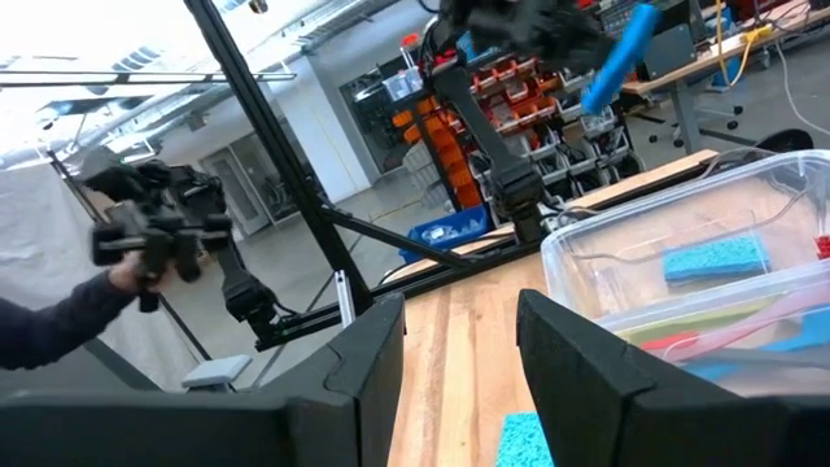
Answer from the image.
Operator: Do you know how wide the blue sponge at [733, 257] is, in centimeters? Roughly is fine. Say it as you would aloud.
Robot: Four centimetres.
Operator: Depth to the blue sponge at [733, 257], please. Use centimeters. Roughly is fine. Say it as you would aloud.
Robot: Forty-two centimetres.
